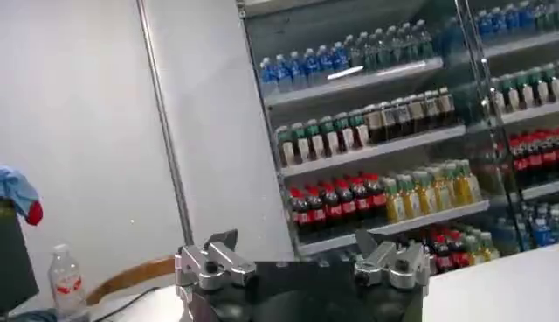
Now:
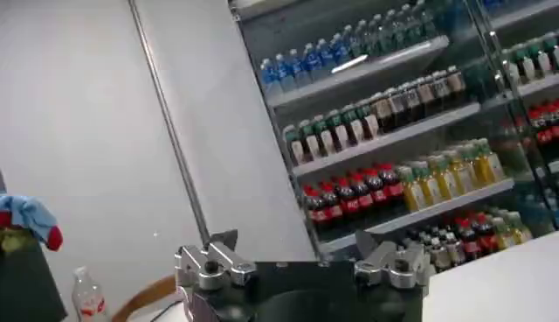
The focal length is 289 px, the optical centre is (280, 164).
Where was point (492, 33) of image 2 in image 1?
[483, 61]
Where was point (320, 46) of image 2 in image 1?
[320, 52]
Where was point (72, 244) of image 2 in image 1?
[47, 221]
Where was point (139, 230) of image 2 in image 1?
[119, 214]
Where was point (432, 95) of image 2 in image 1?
[423, 113]
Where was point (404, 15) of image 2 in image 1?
[404, 33]
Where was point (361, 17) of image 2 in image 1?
[363, 29]
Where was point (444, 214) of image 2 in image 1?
[420, 228]
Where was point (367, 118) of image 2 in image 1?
[358, 128]
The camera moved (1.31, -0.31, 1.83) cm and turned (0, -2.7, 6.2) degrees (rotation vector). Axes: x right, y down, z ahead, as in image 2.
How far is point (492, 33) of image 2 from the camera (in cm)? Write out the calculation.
Match in image 1: (483, 61)
Lens distortion: small
Without the rotation = (483, 61) rotated by (0, 2.7, -6.2) degrees = (491, 35)
Shift in y = 35 − 33 = 2 px, too small to triangulate
Depth by eye ≈ 118.4 cm
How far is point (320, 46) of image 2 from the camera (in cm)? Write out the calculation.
Match in image 1: (320, 52)
Lens distortion: small
Without the rotation = (320, 52) rotated by (0, 2.7, -6.2) degrees = (321, 47)
Shift in x = 321 − 320 = 1 px, too small to triangulate
Depth by eye ≈ 135.6 cm
